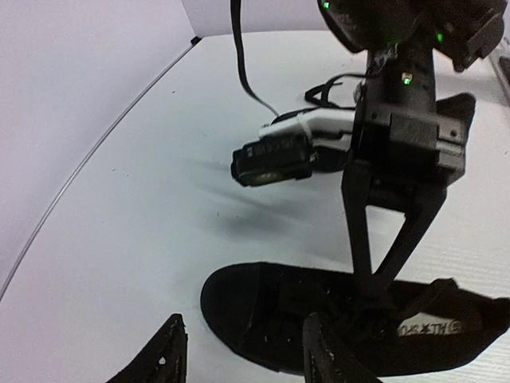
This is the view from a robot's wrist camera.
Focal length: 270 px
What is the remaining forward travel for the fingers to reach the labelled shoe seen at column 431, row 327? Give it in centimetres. 3.6 cm
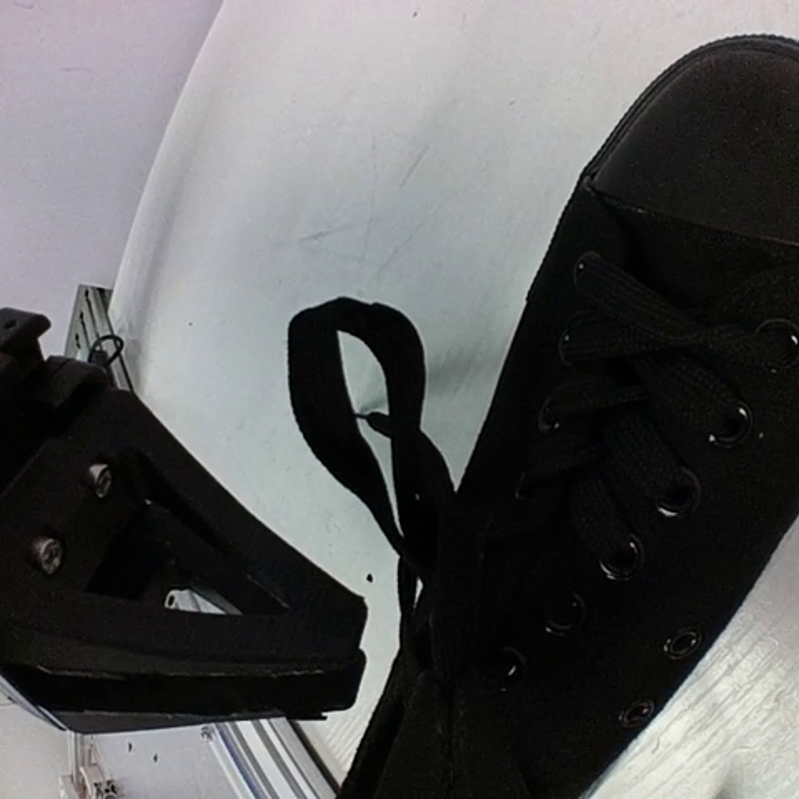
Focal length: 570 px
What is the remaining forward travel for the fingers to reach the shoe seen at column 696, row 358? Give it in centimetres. 3.1 cm
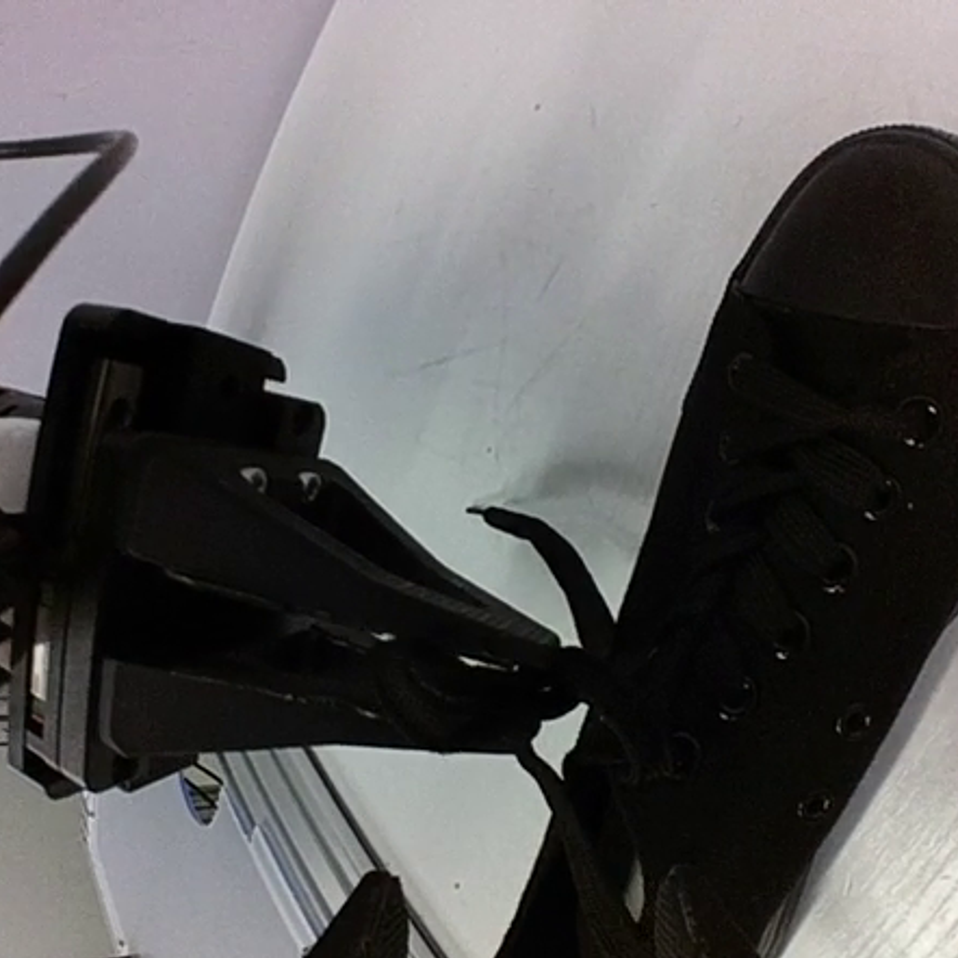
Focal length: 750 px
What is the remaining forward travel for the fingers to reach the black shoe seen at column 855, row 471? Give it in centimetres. 6.4 cm
